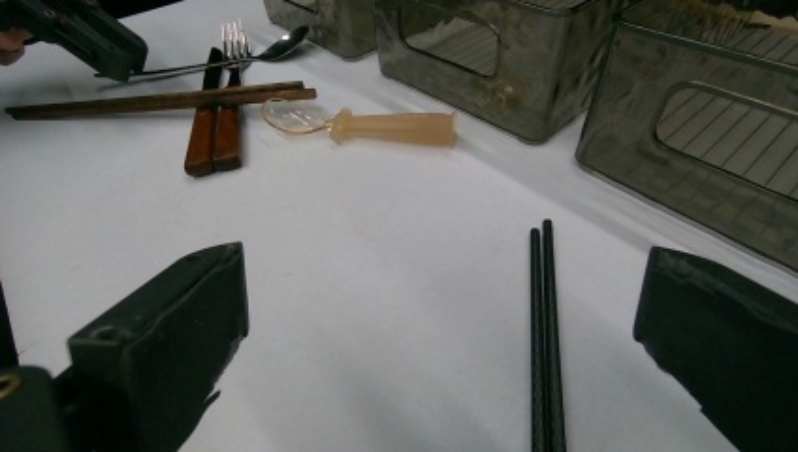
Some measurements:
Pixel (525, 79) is 0.04 meters above the tabletop.
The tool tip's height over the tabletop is 0.06 meters.
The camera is 0.15 meters above the tabletop.
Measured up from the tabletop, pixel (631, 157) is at 0.02 meters.
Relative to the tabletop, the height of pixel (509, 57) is 0.05 meters.
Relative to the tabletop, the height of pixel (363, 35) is 0.02 meters.
